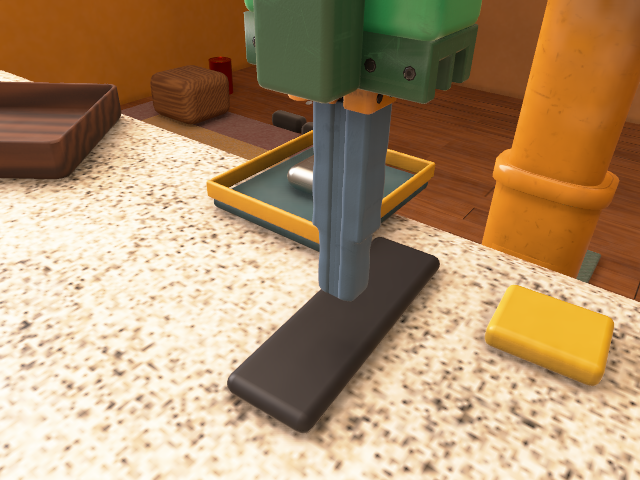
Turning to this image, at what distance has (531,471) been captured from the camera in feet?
0.74

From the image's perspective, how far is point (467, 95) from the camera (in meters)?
3.66

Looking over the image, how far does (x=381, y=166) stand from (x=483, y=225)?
2074 mm

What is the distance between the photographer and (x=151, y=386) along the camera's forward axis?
0.26 m

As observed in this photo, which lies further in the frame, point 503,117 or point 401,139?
point 503,117

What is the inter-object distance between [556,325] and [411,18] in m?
0.20

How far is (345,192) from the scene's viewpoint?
8.79 inches

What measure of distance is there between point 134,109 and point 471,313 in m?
3.21

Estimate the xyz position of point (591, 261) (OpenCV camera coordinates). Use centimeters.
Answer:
(102.2, 8.1, 194.8)

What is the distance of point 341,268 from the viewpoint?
0.25m

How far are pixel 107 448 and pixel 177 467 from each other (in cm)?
3.4

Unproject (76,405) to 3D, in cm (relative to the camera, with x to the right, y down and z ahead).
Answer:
(-11.7, 7.9, 24.8)

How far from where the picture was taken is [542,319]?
0.29 metres

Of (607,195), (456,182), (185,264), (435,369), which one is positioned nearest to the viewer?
(435,369)

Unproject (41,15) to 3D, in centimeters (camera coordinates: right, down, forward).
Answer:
(-147.4, -118.8, 273.8)

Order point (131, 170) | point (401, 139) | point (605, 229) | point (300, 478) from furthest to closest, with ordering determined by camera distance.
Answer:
point (401, 139) > point (605, 229) > point (131, 170) > point (300, 478)

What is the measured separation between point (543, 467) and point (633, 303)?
0.16 metres

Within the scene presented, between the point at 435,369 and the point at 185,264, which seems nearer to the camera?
the point at 435,369

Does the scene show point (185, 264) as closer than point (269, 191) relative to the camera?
Yes

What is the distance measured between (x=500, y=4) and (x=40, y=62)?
2855 mm

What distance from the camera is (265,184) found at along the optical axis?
1.383 ft

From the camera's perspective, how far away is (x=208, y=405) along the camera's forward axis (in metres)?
0.25

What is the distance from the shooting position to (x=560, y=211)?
27.28 inches
